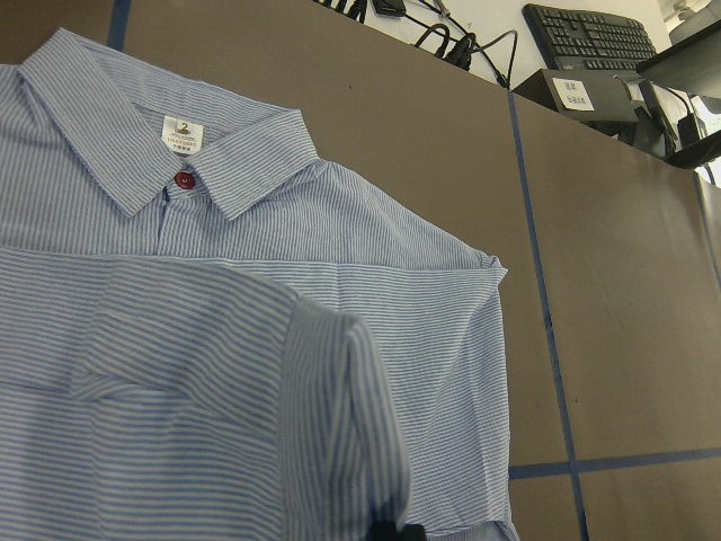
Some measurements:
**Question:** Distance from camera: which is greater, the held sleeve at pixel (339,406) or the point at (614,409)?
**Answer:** the point at (614,409)

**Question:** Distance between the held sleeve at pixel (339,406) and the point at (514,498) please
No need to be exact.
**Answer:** 30 cm

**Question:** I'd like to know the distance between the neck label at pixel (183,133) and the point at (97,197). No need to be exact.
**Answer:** 8 cm

